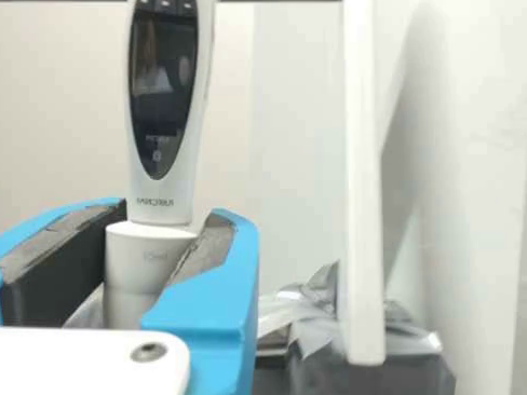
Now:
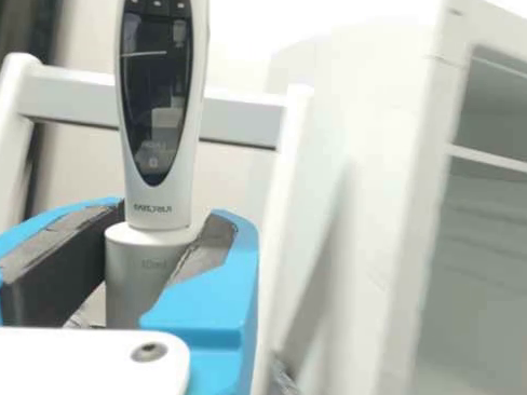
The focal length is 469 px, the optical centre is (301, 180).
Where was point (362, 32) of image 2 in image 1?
out of view
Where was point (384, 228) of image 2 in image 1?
[503, 75]
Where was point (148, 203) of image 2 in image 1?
moved
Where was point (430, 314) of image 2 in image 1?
hidden
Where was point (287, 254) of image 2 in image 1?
[334, 158]
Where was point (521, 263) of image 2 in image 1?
out of view
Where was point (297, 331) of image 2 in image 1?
hidden
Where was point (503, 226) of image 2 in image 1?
out of view
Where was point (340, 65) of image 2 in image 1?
out of view
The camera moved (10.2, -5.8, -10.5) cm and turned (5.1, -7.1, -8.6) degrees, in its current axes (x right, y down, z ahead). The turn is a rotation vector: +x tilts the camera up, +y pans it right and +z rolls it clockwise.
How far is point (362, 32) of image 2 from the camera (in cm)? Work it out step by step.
Match in image 1: out of view, so can't triangulate
Depth by eye ≈ 46.4 cm
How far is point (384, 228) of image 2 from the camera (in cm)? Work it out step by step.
Match in image 1: (503, 75)
Lens distortion: small
Without the rotation = (503, 75) rotated by (-5.1, 7.1, 8.6) degrees = (584, 150)
Parallax in x = 584 − 384 = 200 px
Pixels from centre = 584 − 301 = 283 px
Depth = (focal length × move right − pixels from centre × move ahead) / parallax = (469 × 10.2 − 283 × (-10.5)) / 200 = (4783.8 − (-2971.5)) / 200 = 7755.3 / 200 = 38.8 cm
